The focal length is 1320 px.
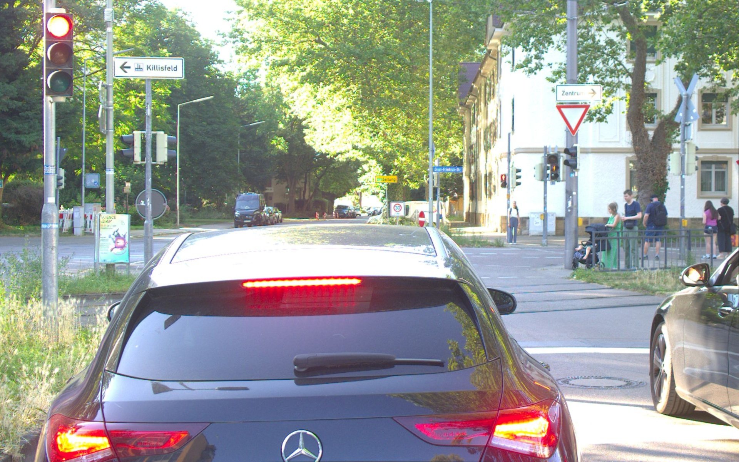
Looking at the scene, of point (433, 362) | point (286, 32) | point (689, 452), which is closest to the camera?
point (433, 362)

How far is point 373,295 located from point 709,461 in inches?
173

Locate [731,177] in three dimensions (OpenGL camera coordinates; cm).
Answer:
(1618, 215, -5856)

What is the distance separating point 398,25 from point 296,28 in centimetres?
554

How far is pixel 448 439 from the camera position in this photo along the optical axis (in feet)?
12.0

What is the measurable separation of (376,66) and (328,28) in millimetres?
3072

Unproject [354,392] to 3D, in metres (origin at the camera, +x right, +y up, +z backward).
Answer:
(-0.04, -0.47, -3.75)

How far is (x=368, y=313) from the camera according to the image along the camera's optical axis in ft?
13.5

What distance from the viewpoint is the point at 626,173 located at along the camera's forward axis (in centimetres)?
5818

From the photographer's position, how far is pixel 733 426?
8.13 m

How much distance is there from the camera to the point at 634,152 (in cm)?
5811

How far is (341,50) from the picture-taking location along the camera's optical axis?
62505mm

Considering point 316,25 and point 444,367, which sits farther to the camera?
point 316,25

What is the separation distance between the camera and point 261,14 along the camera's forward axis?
64786 millimetres

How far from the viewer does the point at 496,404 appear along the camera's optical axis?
385 cm

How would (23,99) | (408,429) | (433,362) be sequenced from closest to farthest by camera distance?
(408,429) < (433,362) < (23,99)

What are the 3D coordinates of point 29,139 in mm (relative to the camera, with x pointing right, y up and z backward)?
(-14993, 3848, -58596)

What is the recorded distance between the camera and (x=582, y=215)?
5860cm

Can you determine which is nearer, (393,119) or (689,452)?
(689,452)

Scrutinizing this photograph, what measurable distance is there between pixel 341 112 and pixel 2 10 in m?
18.9

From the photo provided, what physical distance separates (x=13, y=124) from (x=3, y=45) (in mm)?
5884

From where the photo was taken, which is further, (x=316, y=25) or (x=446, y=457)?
(x=316, y=25)

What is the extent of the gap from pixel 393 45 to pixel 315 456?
5833 centimetres
